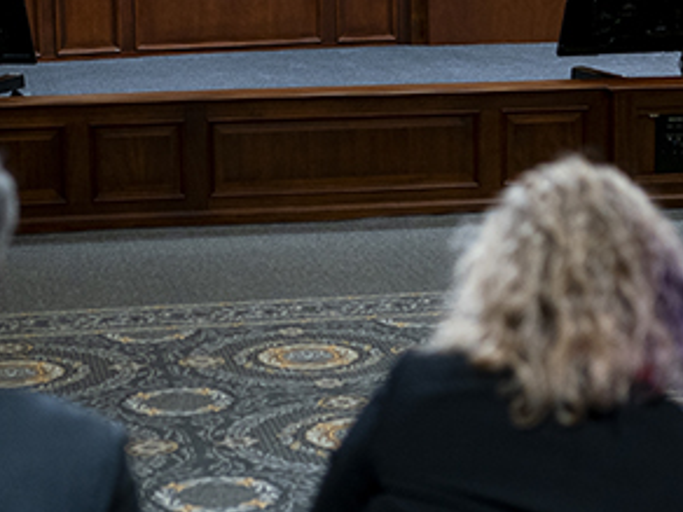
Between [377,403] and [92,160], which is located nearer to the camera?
[377,403]

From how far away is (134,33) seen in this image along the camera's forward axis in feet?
32.8

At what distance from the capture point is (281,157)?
7.00 metres

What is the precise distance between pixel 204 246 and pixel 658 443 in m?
4.77

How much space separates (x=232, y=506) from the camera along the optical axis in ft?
13.1

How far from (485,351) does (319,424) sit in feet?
8.34

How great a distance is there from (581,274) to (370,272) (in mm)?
4128

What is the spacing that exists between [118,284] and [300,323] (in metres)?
0.88

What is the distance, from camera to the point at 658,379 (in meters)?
2.03

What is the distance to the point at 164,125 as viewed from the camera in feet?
22.7

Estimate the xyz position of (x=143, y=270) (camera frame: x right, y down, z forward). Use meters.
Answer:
(-0.70, 0.05, 6.26)

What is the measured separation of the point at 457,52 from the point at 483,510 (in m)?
8.04

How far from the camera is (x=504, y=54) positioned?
31.8 feet

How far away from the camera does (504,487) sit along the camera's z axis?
1942 mm

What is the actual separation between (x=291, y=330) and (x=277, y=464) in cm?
118

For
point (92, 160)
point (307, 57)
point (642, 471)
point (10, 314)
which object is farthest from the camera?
point (307, 57)

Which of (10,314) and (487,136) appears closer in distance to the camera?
(10,314)

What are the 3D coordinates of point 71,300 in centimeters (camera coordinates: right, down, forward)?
(-89, 14, 585)

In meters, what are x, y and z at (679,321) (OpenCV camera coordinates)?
(0.41, 0.08, 2.08)

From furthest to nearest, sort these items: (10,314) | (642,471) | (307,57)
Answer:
(307,57)
(10,314)
(642,471)

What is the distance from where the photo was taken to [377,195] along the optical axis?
7044mm

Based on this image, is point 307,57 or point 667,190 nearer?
point 667,190

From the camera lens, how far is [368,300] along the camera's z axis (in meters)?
5.74
